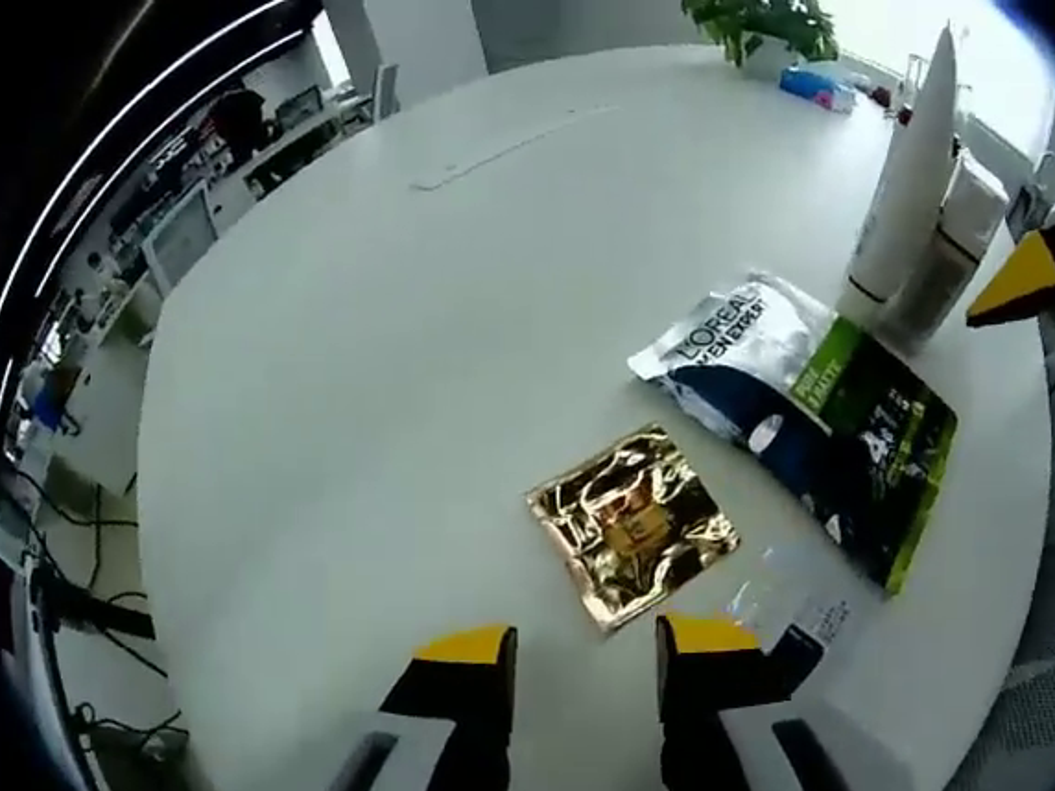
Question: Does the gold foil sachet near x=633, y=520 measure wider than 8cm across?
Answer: Nope.

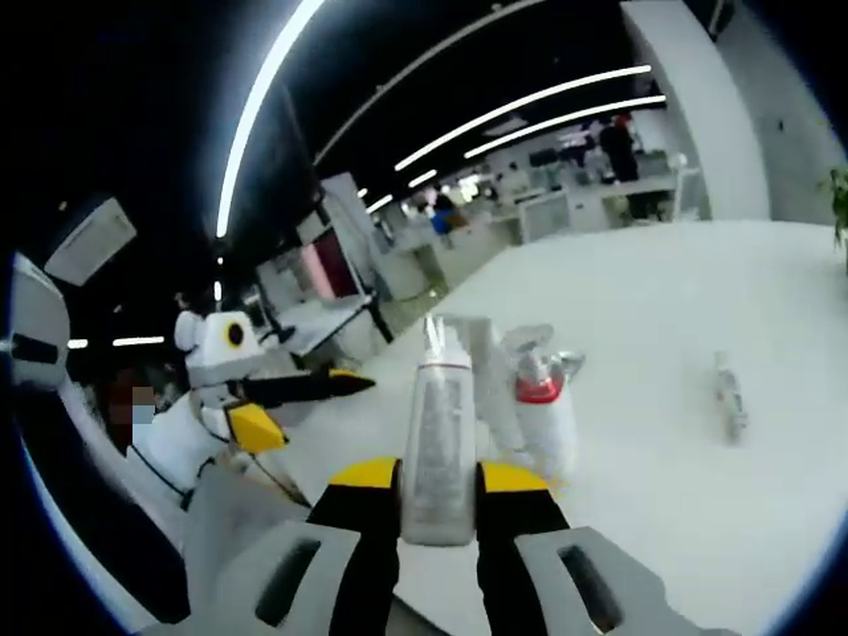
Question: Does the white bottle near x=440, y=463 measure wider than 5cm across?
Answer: Nope.

